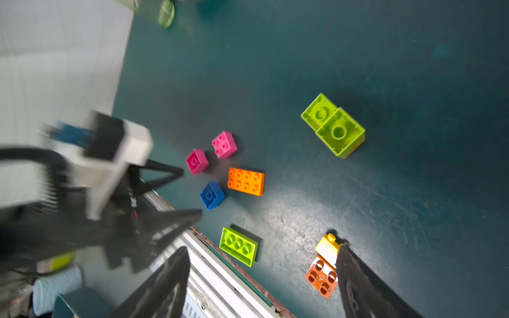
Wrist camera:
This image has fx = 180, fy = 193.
in this photo, which way does the blue lego brick located at (x=213, y=194) have to slide to end up at the lime square brick located at (x=322, y=108): right or left?
=> right
Does a 24 cm forward stroke of the gripper leave the fingertips short of the blue lego brick located at (x=213, y=194)?
=> no
When the blue lego brick located at (x=213, y=194) is moved to the lime square brick located at (x=322, y=108), is the motion up or down in the image?
=> up
Is the lime square brick located at (x=322, y=108) supposed to come closer to the camera or go farther from the camera to get to the blue lego brick located at (x=213, y=194)?
=> farther
